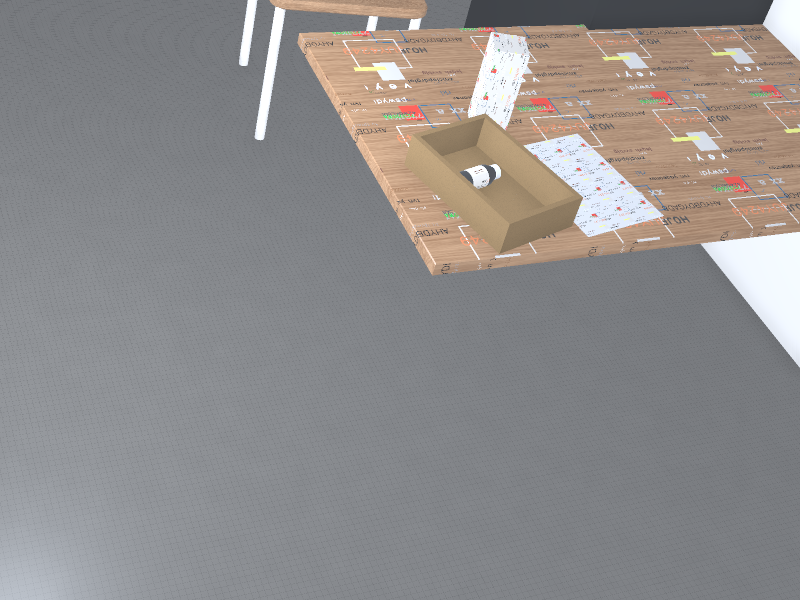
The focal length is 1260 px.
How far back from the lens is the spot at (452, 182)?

It's 2.45 m away.

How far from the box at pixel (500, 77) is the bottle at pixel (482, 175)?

Estimated: 0.23 m.

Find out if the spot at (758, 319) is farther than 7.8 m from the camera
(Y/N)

N

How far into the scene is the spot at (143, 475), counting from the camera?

Depth: 2.67 m.

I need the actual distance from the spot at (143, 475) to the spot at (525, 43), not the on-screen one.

They're about 1.21 m apart.

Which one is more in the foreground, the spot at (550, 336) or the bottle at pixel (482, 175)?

Closer: the bottle at pixel (482, 175)

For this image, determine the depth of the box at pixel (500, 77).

Estimated at 2.60 m.

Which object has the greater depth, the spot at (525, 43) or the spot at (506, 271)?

The spot at (506, 271) is deeper.

